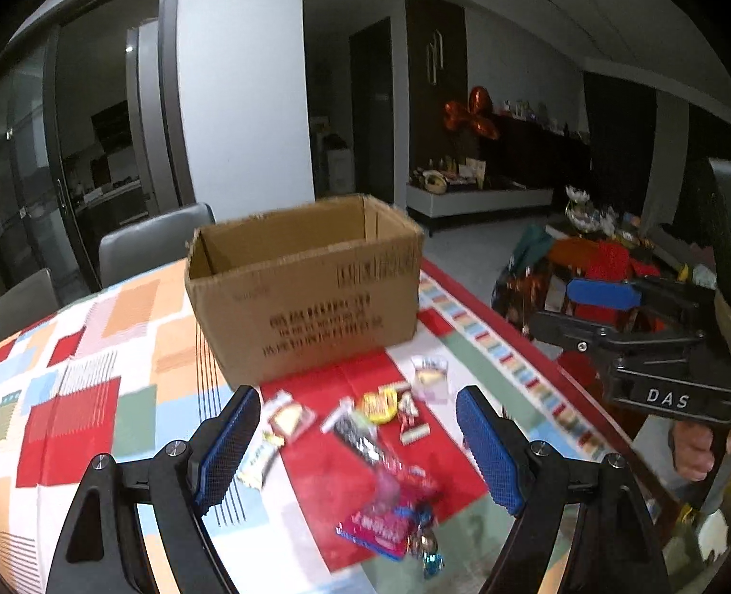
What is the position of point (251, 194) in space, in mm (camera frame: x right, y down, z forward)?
(-553, -504, 1300)

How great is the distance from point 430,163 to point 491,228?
0.87 m

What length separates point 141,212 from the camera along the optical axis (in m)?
2.44

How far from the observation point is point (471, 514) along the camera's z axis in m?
0.19

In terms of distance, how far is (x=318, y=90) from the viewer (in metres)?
3.08

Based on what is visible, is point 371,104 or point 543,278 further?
point 371,104

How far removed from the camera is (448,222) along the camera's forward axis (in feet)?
8.62

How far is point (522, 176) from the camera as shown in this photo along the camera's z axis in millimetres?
2802

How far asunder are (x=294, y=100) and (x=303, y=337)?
4.314 feet

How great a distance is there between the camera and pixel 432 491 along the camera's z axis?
19.5cm

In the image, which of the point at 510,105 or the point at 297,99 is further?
the point at 510,105

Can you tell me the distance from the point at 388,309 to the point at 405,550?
24.0 cm

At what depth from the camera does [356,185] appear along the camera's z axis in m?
3.58

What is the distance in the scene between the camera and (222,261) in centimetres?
35.6

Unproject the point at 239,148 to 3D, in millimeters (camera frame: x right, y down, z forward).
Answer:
(-575, -698, 1150)

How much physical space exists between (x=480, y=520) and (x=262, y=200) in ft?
4.82

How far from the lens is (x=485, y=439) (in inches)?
3.31

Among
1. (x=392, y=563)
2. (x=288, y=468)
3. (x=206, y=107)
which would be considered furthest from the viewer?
(x=206, y=107)

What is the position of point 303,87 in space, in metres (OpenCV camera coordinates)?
(-0.283, -1.000, 1.116)

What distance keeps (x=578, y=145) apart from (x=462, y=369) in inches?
172.44

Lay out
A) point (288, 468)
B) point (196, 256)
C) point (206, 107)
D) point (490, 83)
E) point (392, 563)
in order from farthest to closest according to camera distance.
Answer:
point (490, 83)
point (206, 107)
point (196, 256)
point (288, 468)
point (392, 563)

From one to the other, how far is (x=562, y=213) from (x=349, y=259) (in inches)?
161.78

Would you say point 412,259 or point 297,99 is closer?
point 412,259
